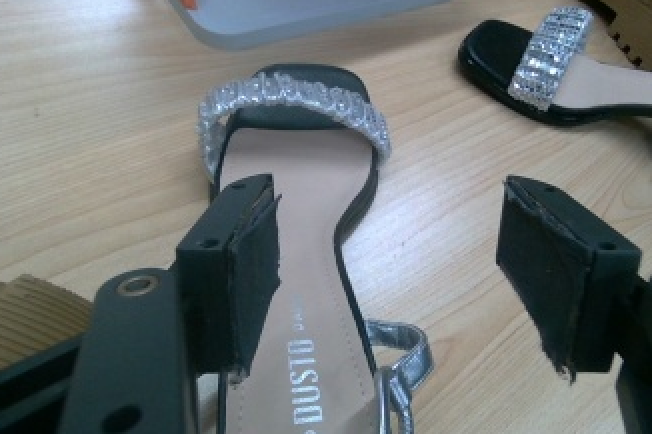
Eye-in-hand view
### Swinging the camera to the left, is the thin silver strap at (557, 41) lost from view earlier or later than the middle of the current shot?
earlier

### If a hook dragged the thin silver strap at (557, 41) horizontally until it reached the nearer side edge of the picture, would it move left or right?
right

